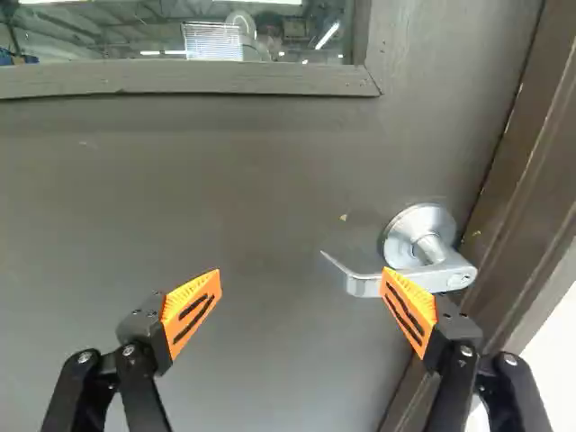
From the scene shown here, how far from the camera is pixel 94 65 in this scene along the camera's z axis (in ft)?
0.463

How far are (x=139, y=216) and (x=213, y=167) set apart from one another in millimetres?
85

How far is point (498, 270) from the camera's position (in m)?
0.224

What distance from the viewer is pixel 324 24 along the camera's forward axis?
6.39 inches

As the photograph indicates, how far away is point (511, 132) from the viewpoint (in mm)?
198

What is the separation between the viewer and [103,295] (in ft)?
0.759

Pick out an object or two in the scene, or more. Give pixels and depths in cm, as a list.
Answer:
- shut door (271, 180): 20.0 cm

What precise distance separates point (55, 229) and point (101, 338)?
0.494ft

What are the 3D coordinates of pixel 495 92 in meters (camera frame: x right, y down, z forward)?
(0.181, -0.121, 0.189)

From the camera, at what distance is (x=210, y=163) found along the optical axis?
0.612 ft

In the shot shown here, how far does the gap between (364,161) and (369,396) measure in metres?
0.449

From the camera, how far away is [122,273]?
0.222 meters

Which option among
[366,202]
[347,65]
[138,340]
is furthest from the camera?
[366,202]

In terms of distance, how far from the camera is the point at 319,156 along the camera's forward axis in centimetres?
19.6

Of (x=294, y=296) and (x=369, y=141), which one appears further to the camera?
(x=294, y=296)

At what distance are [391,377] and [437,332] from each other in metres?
0.370

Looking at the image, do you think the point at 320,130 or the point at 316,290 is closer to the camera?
the point at 320,130

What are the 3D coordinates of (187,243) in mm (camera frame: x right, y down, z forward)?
(-109, 18, 217)
